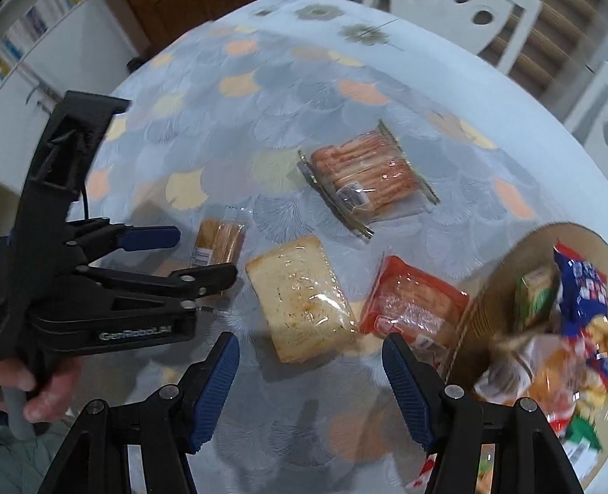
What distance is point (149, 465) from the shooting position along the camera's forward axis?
4.1 cm

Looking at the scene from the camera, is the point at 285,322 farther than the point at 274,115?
No

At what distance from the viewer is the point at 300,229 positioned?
0.204 metres

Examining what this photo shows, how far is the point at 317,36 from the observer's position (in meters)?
0.305

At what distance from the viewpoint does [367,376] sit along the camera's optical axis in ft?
0.553

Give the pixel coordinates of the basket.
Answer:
[480,303]

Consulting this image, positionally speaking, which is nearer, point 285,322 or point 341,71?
point 285,322

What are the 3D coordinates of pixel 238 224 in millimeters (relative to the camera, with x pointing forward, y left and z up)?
(198, 49, 17)

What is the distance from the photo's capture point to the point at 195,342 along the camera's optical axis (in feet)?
0.604

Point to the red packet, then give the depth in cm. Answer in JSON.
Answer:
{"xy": [410, 303], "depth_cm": 15.6}

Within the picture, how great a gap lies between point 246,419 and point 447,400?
0.507 ft

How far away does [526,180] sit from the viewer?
212 millimetres

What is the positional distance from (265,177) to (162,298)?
138 mm

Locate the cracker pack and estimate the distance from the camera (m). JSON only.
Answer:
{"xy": [218, 243], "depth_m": 0.194}

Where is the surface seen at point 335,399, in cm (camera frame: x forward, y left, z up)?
(16.5, -2.2, -10.5)

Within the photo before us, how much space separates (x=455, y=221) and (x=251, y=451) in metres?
0.241

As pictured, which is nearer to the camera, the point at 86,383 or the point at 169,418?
the point at 169,418

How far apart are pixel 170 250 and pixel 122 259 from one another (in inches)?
2.19

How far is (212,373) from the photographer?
83 millimetres

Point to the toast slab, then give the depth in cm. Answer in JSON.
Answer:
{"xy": [297, 298], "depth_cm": 15.0}

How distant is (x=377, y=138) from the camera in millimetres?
198
